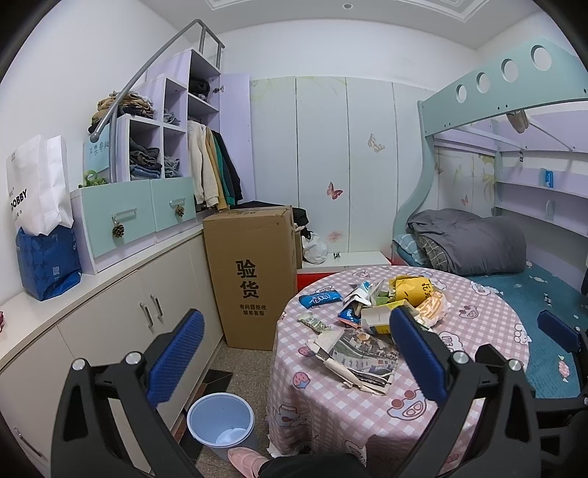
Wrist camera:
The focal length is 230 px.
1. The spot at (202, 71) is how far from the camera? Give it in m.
1.246m
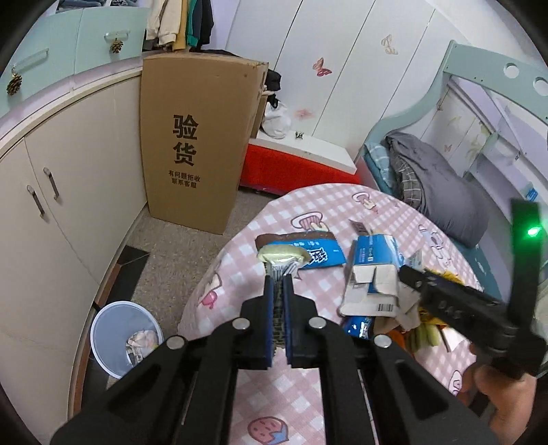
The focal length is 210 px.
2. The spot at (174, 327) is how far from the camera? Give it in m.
0.718m
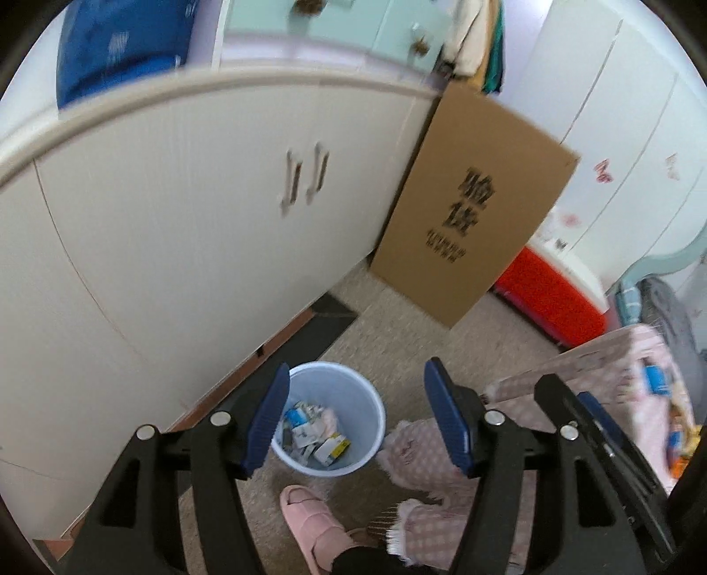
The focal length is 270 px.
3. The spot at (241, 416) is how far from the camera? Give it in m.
0.077m
